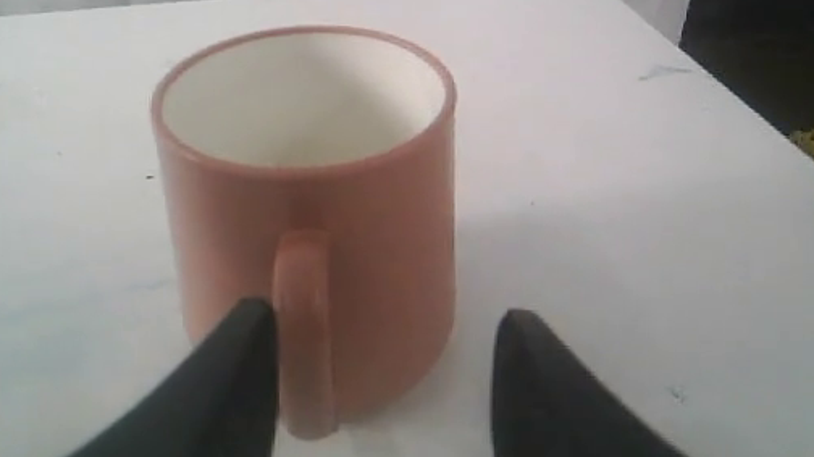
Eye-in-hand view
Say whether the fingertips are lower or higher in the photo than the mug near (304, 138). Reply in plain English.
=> In the photo, the fingertips appear lower than the mug near (304, 138).
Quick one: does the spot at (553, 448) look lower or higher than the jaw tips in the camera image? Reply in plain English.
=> The spot at (553, 448) is lower in the camera image.
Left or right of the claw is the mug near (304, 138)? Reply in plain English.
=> Looks like left.
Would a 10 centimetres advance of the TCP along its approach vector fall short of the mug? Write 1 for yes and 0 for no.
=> 1
